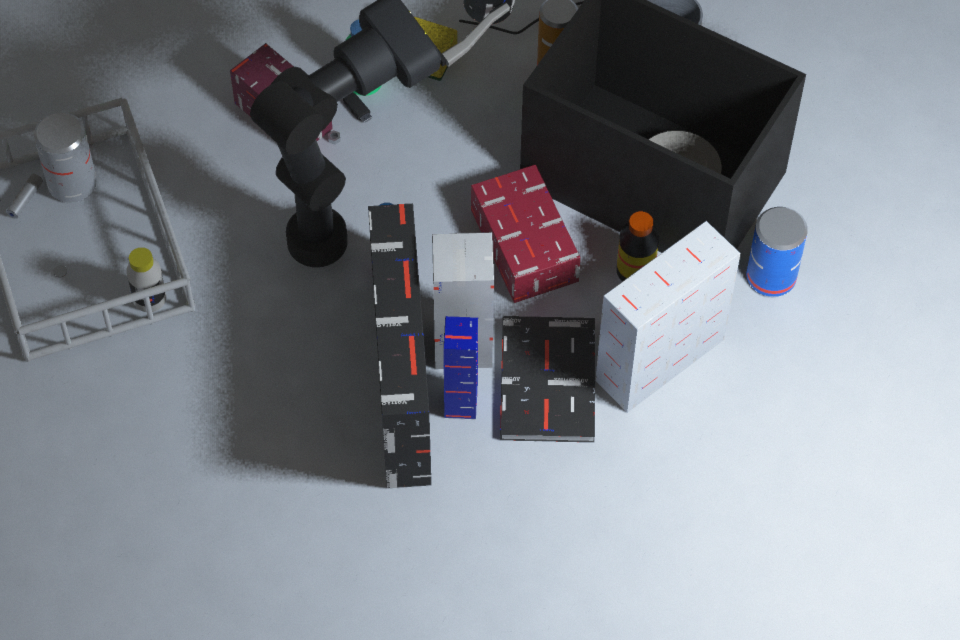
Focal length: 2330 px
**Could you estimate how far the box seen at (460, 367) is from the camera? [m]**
2.83 metres.

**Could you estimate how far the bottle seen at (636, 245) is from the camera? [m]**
2.97 metres.

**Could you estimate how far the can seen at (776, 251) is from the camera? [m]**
2.94 metres.

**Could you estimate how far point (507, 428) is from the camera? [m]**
2.92 metres.

